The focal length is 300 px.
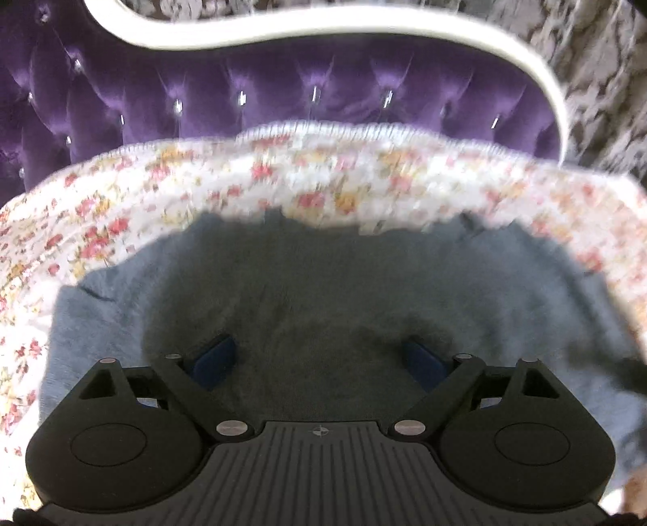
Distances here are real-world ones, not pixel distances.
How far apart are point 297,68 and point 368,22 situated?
0.381 ft

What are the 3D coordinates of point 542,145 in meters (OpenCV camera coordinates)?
(0.382, -0.215, 0.379)

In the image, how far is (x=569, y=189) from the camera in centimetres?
31.1

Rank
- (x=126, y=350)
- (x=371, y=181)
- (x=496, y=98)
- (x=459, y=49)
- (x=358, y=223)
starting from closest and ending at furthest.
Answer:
(x=126, y=350) → (x=358, y=223) → (x=371, y=181) → (x=459, y=49) → (x=496, y=98)

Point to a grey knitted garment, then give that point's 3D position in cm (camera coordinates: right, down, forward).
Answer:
[324,291], at (0.2, 1.2, 17.5)

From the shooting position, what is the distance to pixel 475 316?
166mm

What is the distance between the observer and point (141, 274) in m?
0.174

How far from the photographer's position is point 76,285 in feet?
0.541

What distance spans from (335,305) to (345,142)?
0.220 m

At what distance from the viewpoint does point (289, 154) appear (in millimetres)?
286

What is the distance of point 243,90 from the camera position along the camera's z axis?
328 millimetres

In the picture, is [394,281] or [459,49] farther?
[459,49]

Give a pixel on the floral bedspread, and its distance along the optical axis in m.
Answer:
[121,211], 0.234 m

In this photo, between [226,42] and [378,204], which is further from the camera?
[226,42]

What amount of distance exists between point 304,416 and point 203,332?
6.8cm

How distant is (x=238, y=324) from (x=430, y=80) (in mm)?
376

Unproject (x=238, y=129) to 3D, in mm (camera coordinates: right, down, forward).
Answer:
(-107, -185, 357)

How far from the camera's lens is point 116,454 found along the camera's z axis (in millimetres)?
45

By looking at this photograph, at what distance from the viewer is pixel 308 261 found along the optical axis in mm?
190
